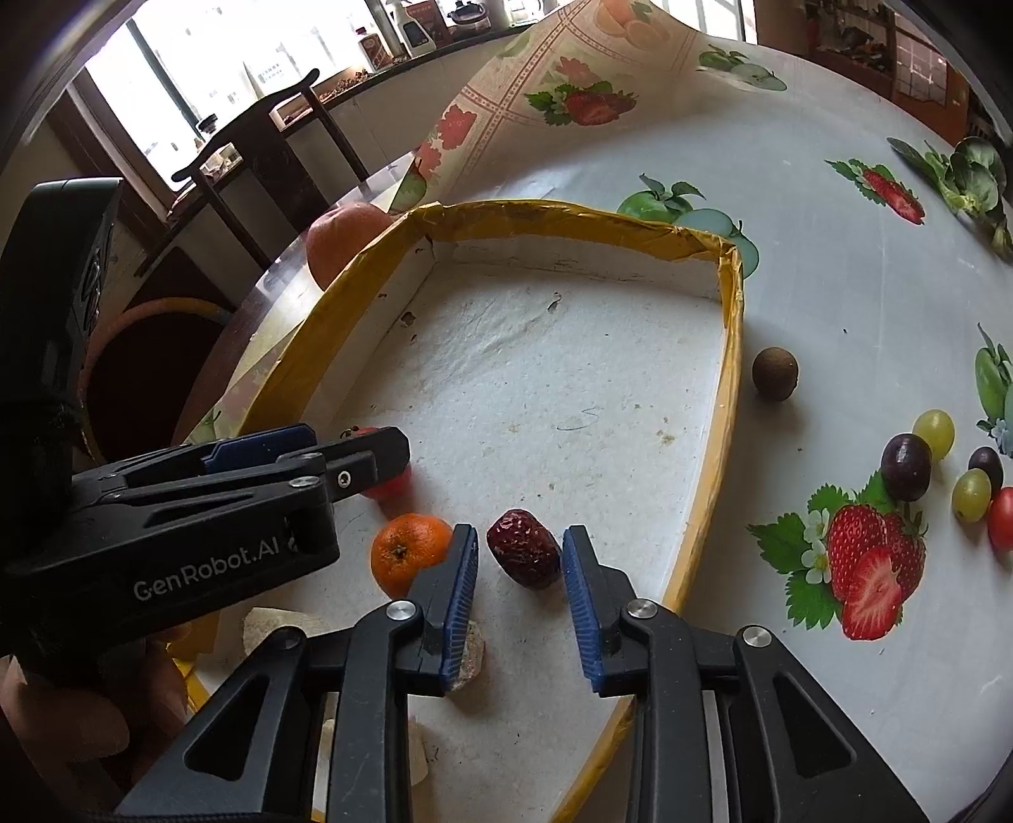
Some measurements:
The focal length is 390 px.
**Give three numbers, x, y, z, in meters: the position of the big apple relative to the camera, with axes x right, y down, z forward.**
-0.113, -0.126, 0.212

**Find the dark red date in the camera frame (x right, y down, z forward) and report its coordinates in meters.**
0.003, 0.041, 0.125

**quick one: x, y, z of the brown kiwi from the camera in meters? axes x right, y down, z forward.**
0.103, -0.025, 0.130

